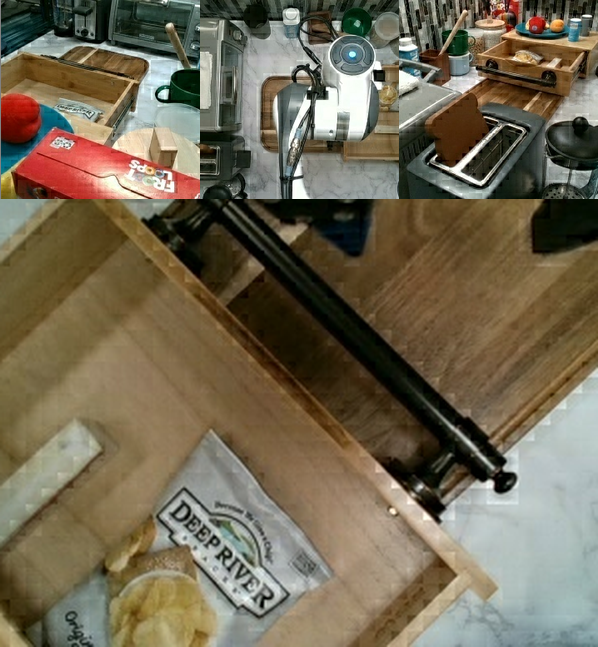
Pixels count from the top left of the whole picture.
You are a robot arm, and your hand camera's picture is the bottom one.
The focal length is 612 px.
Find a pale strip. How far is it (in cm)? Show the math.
Position in the image: (28, 489)
Edge pixels: (11, 474), (43, 507)
Size in pixels = sqrt((43 - 11)^2 + (507 - 474)^2) = 46 px
True size: about 3.1 cm
Depth = focal length * true size / size in pixels = 612 * 3.1 / 46 = 41.2 cm
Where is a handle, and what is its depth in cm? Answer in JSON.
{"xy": [346, 330], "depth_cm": 39.1}
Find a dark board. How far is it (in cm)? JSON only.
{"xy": [515, 301], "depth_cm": 45.3}
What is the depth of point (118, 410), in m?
0.455
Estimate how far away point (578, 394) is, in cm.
44.9
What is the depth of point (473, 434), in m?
0.377
